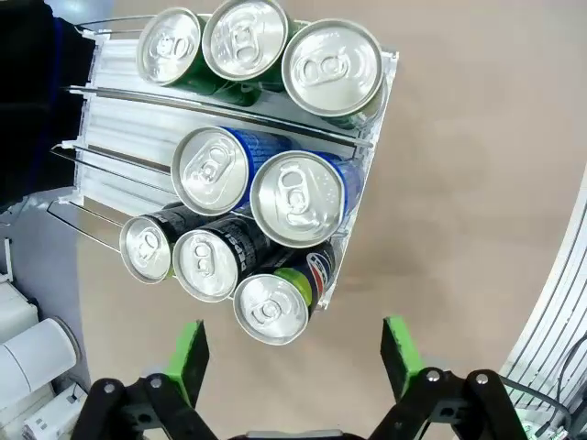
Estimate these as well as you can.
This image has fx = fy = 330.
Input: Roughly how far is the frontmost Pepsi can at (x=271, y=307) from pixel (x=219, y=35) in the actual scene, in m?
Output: 0.170 metres
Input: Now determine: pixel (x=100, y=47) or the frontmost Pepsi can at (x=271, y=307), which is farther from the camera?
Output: pixel (x=100, y=47)
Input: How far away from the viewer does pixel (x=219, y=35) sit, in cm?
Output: 16.4 centimetres
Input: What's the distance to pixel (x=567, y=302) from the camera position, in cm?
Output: 37.8 centimetres
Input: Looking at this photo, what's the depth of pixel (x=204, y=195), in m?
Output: 0.188 metres
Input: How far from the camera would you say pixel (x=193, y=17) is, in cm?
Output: 16.8 centimetres
